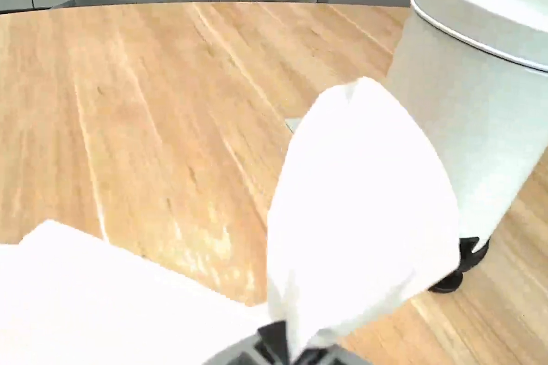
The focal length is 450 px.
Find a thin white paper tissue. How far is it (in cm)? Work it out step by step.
Location: (364, 222)
Endpoints: (266, 250), (438, 157)
Size in pixels = sqrt((438 - 266)^2 + (250 - 157)^2) = 196 px
Physical size ≈ 5.5 cm
Depth = focal length * physical size / size in pixels = 450 * 5.5 / 196 = 12.6 cm
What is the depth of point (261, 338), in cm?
10.7
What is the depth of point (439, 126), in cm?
38.1
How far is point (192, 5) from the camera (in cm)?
93.6
